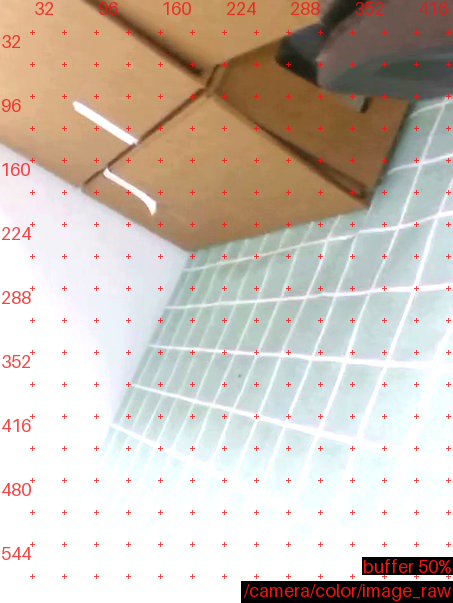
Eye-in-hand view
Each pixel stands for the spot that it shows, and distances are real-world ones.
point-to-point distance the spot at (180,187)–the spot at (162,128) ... 83 mm.
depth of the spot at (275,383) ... 434 mm.
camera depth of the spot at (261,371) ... 455 mm.
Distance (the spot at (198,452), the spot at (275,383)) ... 85 mm.
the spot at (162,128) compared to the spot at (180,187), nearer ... The spot at (162,128).
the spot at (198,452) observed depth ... 477 mm.
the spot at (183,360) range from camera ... 578 mm.
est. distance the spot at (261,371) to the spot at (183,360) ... 137 mm.
